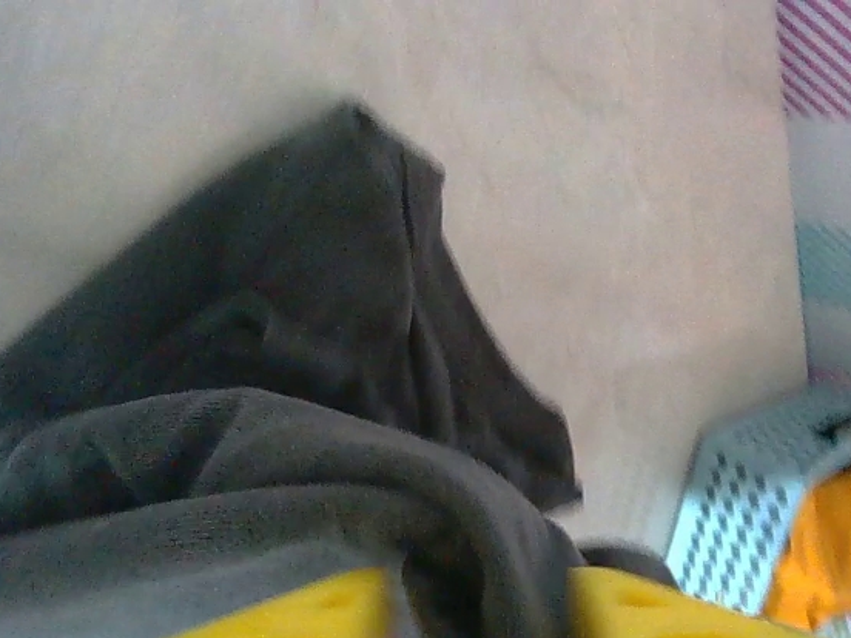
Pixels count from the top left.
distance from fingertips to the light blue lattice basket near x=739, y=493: 38.0 cm
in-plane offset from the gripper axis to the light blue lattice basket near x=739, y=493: 18.4 cm to the right / 18.9 cm down
